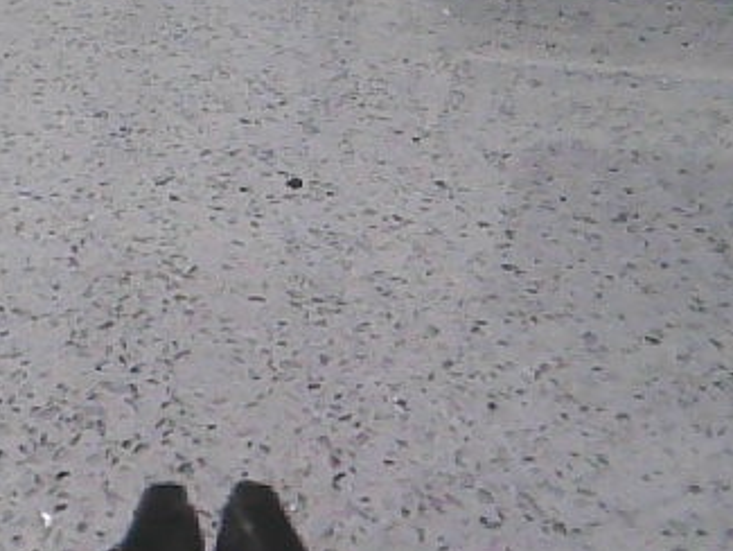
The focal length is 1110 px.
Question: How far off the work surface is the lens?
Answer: 0.135 meters

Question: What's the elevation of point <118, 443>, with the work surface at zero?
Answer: 0.000 meters

